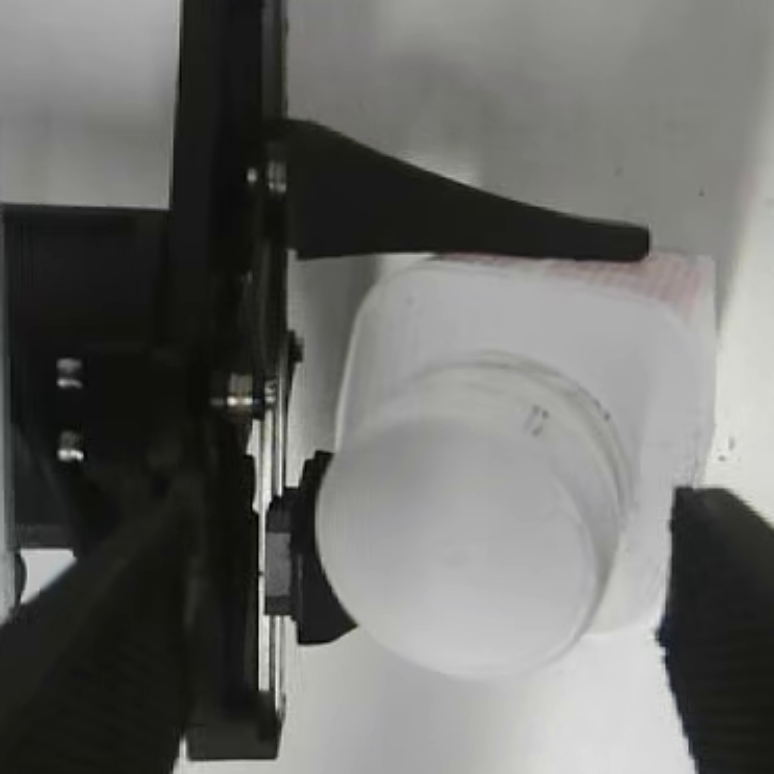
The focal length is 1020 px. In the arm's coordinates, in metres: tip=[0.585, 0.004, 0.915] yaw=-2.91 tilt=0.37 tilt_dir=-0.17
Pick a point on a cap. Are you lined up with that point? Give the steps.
Cap: pixel (462, 547)
Where the gripper would land: (464, 524)
Offset right in the image ≈ 0.000 m
Offset up in the image ≈ -0.003 m
Image right, in the arm's axes = (cos(yaw), sin(yaw)) = (cos(-2.91), sin(-2.91)) = (-0.973, -0.230)
Image up, in the arm's axes = (-sin(yaw), cos(yaw)) = (0.230, -0.973)
Move = offset right × image right + offset up × image up = 0.000 × (-0.973, -0.230) + (-0.003) × (0.230, -0.973) = (-0.001, 0.003) m
New position = tip + move = (0.585, 0.004) + (-0.001, 0.003) = (0.584, 0.007) m
Distance to move = √((-0.001)² + 0.003²) = 0.003 m
Lined up (within 0.02 m)? 0.003 < 0.02, so yes
